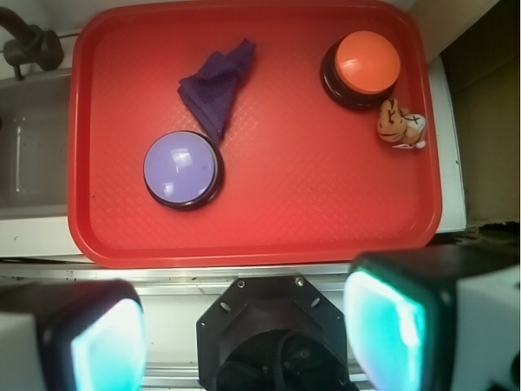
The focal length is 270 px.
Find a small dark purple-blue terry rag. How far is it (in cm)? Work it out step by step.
Location: (216, 85)
Edges: (191, 76), (236, 94)
Size in the image = √((236 − 191)² + (94 − 76)²) = 48 px
Physical size ≈ 5.3 cm
Distance = focal length × physical size / size in the image = 270 × 5.3 / 48 = 29.8 cm
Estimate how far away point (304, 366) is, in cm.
18.8
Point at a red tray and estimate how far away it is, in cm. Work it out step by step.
Location: (326, 212)
Edges: (69, 136), (434, 127)
Size in the image = √((434 − 69)² + (136 − 127)²) = 365 px
Physical size ≈ 40.7 cm
Distance = focal length × physical size / size in the image = 270 × 40.7 / 365 = 30.1 cm
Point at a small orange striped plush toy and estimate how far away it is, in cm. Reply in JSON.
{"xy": [399, 124], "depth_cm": 27.0}
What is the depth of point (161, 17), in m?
0.302
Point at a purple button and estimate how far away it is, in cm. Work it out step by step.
Location: (181, 169)
Edges: (167, 133), (197, 205)
Size in the image = √((197 − 167)² + (205 − 133)²) = 78 px
Physical size ≈ 7.8 cm
Distance = focal length × physical size / size in the image = 270 × 7.8 / 78 = 27.0 cm
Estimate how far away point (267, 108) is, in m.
0.302
